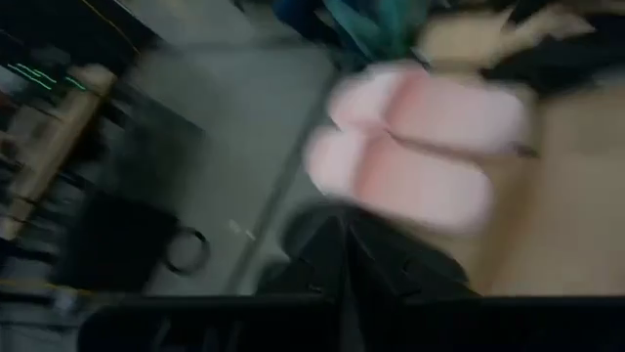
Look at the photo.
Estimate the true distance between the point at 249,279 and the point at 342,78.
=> 4 feet
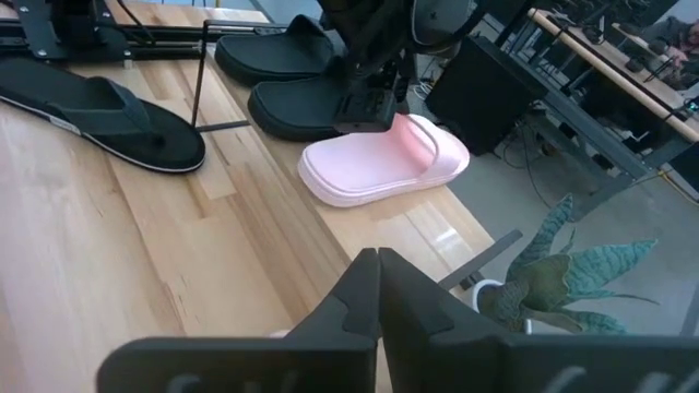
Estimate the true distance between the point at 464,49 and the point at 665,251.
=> 7 feet
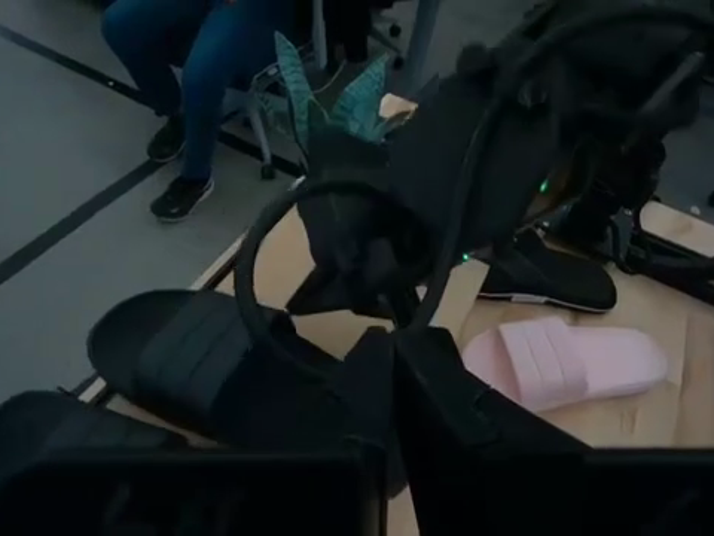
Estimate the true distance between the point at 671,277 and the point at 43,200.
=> 6 feet
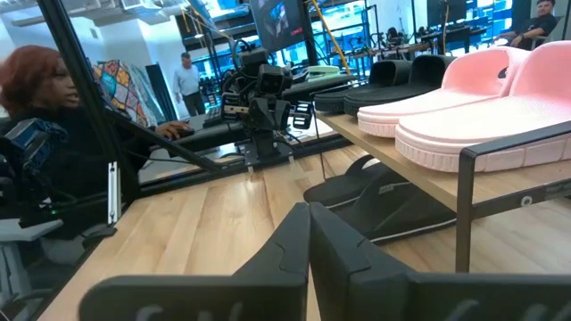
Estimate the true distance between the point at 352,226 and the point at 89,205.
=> 2 feet
